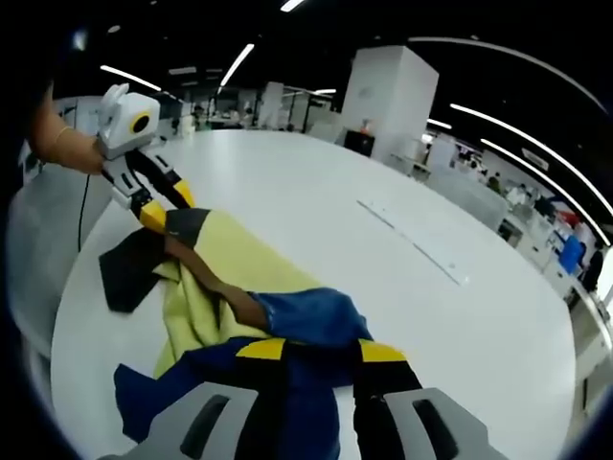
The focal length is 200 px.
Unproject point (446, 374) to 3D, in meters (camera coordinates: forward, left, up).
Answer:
(0.142, -0.129, -0.127)

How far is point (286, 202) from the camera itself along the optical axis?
0.37 metres

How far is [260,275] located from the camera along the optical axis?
0.17m

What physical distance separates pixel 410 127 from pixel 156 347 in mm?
3301

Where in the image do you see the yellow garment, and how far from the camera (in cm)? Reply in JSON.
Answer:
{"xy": [239, 264], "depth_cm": 17.8}

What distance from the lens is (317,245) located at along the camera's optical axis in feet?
0.91

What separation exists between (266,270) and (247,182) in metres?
0.32

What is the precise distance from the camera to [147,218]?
0.513 feet

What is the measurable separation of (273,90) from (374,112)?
3.69 metres

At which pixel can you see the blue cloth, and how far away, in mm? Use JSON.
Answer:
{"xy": [306, 321], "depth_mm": 126}

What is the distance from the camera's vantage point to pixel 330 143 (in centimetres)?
147.0

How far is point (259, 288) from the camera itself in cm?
16.1

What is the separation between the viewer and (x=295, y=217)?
333 mm

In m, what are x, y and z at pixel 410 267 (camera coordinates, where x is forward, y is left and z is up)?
(0.281, -0.139, -0.032)

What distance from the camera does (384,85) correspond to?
2023 millimetres

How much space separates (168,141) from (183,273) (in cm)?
123.5

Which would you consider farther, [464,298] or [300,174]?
[300,174]

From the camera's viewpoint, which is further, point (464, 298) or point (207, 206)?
point (207, 206)

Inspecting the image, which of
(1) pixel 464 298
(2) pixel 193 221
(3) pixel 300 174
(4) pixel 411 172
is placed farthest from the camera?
(4) pixel 411 172
